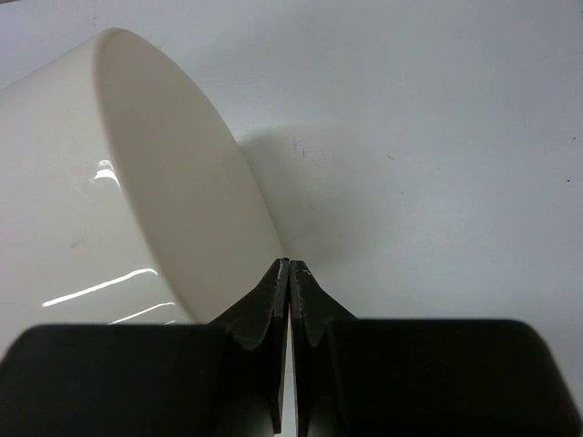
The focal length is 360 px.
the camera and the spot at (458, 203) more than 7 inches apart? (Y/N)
Y
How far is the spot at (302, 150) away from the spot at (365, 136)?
It comes to 2.6 inches.
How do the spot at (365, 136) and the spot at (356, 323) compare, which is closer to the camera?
The spot at (356, 323) is nearer.
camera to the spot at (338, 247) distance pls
14.4 inches.
